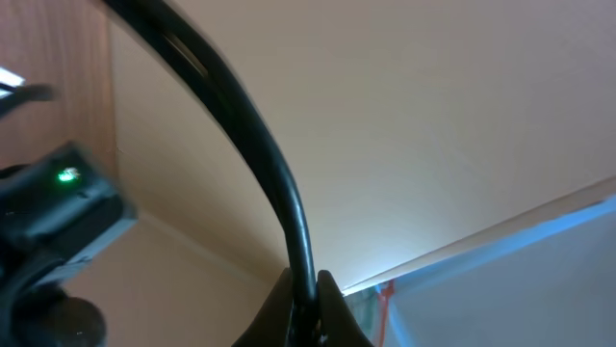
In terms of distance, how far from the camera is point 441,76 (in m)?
0.40

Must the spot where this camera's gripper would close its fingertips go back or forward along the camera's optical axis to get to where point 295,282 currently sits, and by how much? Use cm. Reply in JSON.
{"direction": "back", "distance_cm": 1.8}

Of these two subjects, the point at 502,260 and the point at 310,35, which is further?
the point at 502,260

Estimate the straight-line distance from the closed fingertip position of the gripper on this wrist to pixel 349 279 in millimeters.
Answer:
813

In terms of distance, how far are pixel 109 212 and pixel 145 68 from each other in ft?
1.44

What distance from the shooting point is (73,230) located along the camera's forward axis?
0.20 metres

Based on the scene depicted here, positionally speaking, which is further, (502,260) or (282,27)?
(502,260)

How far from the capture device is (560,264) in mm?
2036

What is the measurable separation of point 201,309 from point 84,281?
0.31 metres

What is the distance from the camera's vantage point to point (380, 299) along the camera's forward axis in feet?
9.70

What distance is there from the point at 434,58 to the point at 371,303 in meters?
2.88

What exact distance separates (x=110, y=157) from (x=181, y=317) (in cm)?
46.5

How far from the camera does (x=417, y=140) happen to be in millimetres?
480

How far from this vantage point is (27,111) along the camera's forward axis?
46.1cm

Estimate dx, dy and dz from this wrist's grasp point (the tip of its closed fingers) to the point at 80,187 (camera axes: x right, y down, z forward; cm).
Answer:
(-14.7, -2.5, 10.5)

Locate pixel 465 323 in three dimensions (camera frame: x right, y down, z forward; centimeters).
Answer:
(126.5, 120.2, 249.7)

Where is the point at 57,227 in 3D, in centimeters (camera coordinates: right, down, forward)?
(-15.9, 3.4, 19.5)

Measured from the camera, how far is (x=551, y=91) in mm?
373

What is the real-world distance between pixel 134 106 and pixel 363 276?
26.55 inches

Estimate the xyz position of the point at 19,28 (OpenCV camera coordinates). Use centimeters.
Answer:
(-35.7, -18.0, 38.2)

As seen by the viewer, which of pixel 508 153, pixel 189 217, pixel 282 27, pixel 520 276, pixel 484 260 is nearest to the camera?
pixel 282 27

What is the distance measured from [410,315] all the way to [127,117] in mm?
2956

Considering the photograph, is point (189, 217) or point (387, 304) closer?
point (189, 217)

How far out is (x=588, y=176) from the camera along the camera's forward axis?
439 mm

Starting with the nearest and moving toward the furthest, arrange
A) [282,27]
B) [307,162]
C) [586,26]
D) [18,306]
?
[18,306]
[586,26]
[282,27]
[307,162]

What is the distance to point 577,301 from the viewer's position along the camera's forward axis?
6.656 ft

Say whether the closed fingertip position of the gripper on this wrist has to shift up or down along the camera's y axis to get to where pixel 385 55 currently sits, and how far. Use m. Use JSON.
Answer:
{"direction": "up", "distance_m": 0.188}
